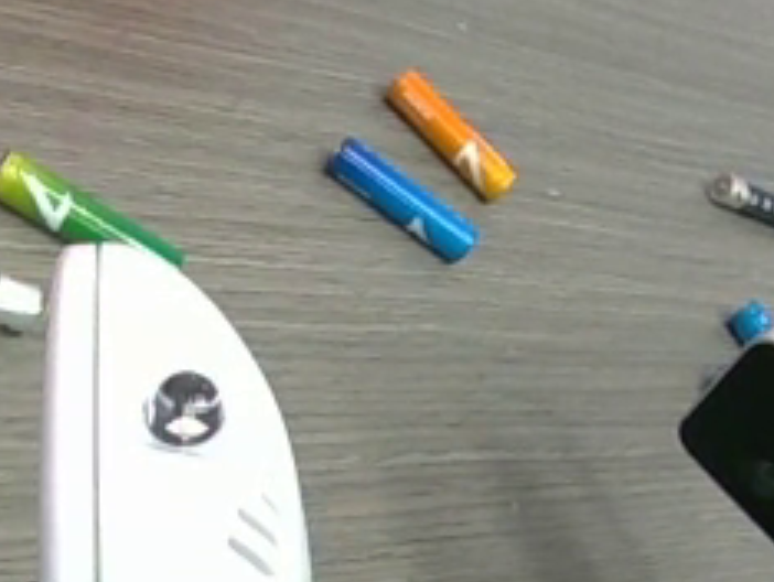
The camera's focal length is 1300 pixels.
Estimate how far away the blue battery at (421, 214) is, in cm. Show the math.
Physical size ≈ 4.2 cm
Endpoints: (335, 152), (469, 249)
Size in the image = sqrt((469 - 335)^2 + (249 - 152)^2) = 165 px
Depth = focal length * physical size / size in the image = 1300 * 4.2 / 165 = 33.1 cm
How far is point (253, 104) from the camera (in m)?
0.328
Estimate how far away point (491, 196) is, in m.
0.358
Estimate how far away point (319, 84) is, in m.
0.348
